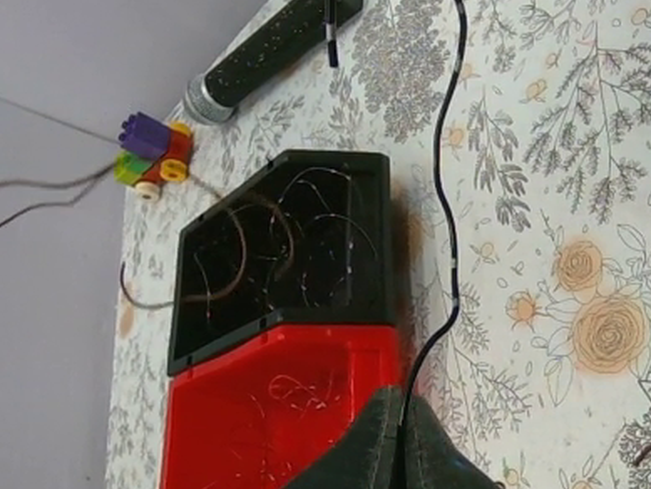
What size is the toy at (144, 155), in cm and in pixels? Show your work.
True span ≈ 7.0 cm
Opposite edges: (122, 150), (187, 167)
Span in pixels = sqrt((187 - 122)^2 + (167 - 150)^2) = 67 px
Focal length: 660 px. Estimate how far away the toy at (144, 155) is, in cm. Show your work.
Depth = focal length * true span / span in pixels = 660 * 7.0 / 67 = 69.0 cm
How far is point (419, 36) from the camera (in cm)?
48.2
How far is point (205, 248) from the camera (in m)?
0.512
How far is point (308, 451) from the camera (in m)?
0.457
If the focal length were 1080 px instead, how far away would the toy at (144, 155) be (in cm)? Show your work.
Depth = focal length * true span / span in pixels = 1080 * 7.0 / 67 = 112.8 cm
